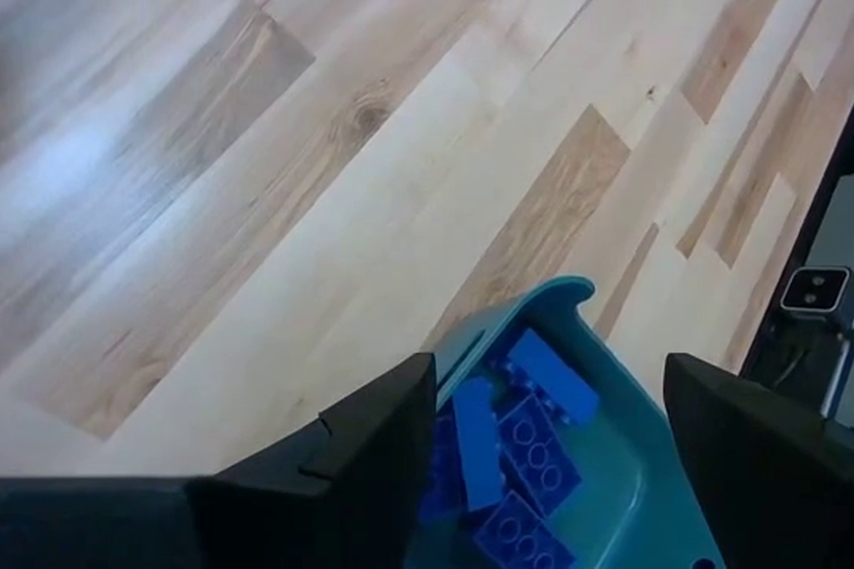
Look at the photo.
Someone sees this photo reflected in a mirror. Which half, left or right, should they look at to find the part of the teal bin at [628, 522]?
left
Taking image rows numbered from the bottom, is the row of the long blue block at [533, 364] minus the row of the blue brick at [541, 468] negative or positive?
positive
